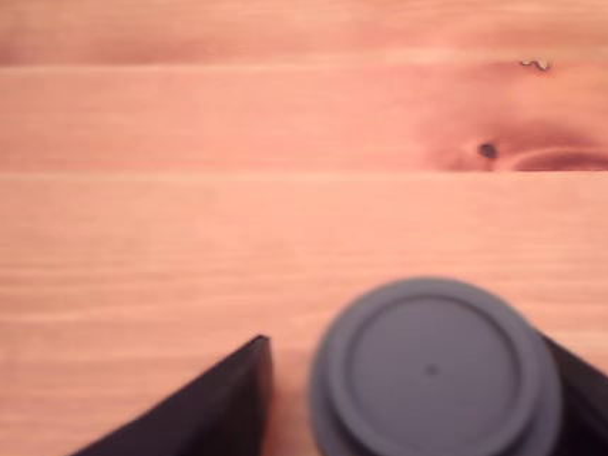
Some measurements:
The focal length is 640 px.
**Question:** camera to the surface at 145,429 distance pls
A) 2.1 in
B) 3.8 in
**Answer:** B

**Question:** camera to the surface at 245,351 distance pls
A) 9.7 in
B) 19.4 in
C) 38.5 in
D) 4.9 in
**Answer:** D

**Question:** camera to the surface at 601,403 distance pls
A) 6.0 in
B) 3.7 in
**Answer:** B

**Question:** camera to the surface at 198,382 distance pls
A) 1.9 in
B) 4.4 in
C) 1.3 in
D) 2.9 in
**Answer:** B

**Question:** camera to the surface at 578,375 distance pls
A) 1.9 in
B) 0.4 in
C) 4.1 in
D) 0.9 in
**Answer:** C

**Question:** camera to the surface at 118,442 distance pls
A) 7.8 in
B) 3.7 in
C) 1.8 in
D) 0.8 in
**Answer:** B

